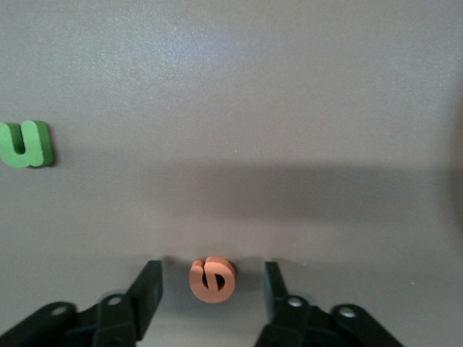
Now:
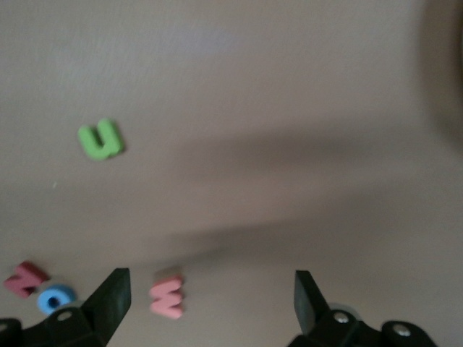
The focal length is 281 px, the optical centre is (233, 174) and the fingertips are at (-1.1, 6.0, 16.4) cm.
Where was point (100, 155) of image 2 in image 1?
[15, 162]
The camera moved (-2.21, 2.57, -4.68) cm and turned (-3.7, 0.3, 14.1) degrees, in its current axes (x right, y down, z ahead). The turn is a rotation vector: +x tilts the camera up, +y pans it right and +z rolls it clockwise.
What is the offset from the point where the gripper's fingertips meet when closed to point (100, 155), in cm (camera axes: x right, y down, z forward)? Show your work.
Match in image 1: (15, 162)
Lens distortion: small
Corrected for the turn = (15, 162) rotated by (3.7, -0.3, -14.1) degrees = (14, 198)
Parallax in x = 14 - 100 = -86 px
Pixels from centre = 14 - 233 = -219 px
Depth = (focal length × move right - pixels from centre × move ahead) / parallax = (281 × (-2.21) - (-219) × (-4.68)) / (-86) = (-621.01 - 1024.92) / (-86) = -1645.93 / (-86) = 19.1 cm
Right of the camera = (x - centre x) × depth / focal length = (100 - 233) × 19.1 / 281 = -9.0 cm
Down from the camera = (y - centre y) × depth / focal length = (155 - 174) × 19.1 / 281 = -1.3 cm
Offset = (right, down, depth) - fingertips = (-9.0, -1.3, 19.1) - (-1.1, 6.0, 16.4) = (-7.9, -7.3, 2.7) cm
Between the fingers? no
